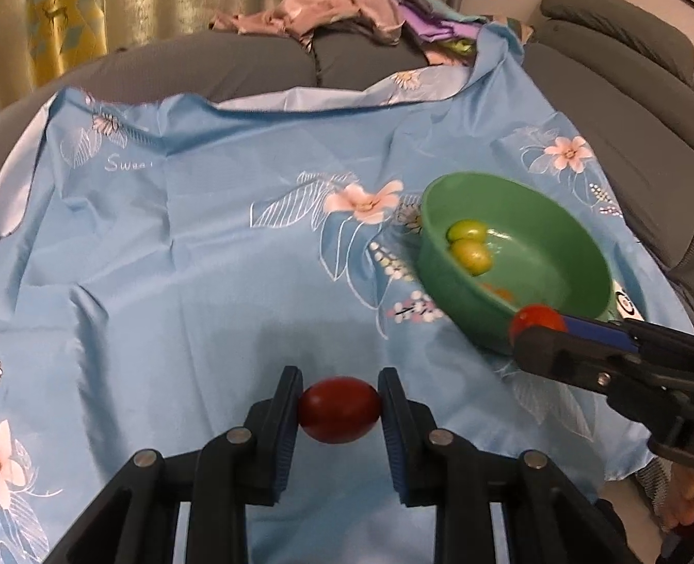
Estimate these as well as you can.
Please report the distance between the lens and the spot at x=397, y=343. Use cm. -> 24.6
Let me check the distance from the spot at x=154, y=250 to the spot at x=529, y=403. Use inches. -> 14.4
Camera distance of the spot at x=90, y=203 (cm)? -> 31.4
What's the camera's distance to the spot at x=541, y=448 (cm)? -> 19.2
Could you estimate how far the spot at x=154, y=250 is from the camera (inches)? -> 10.3
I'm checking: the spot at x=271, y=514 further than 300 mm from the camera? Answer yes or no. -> No.
